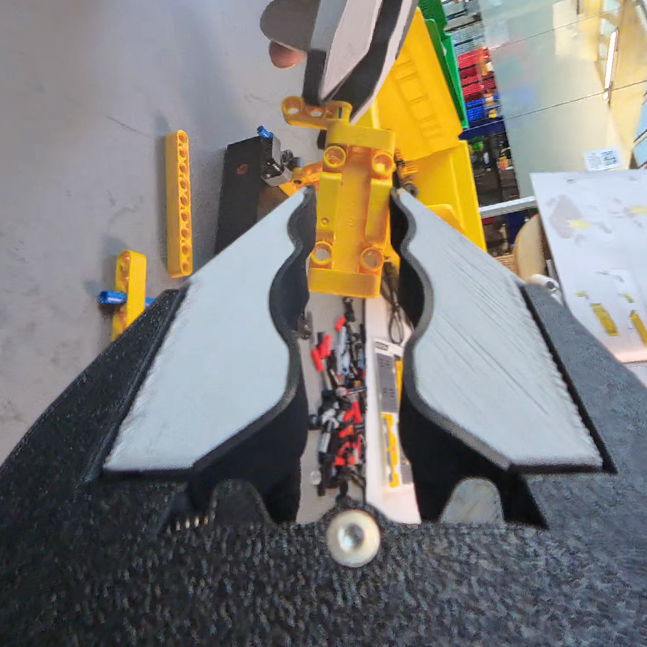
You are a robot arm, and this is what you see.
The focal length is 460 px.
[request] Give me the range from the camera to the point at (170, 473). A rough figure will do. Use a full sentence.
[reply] The depth of the point at (170, 473) is 69 mm.
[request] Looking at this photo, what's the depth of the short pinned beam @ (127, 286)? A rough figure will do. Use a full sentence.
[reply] The estimated depth of the short pinned beam @ (127, 286) from the camera is 184 mm.
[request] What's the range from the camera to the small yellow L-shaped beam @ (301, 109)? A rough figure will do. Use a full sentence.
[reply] The camera is separated from the small yellow L-shaped beam @ (301, 109) by 144 mm.
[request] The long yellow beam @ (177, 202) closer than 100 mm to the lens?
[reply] No
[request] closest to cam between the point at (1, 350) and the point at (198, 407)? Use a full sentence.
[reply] Out of the point at (1, 350) and the point at (198, 407), closest to the camera is the point at (198, 407).
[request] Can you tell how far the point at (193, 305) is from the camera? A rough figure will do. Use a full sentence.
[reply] The camera depth at the point at (193, 305) is 93 mm.
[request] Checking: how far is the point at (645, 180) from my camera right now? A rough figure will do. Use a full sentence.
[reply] The point at (645, 180) has a depth from the camera of 393 mm.
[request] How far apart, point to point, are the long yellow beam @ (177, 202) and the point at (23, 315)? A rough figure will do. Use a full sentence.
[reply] The segment joining the long yellow beam @ (177, 202) and the point at (23, 315) has a length of 82 mm.
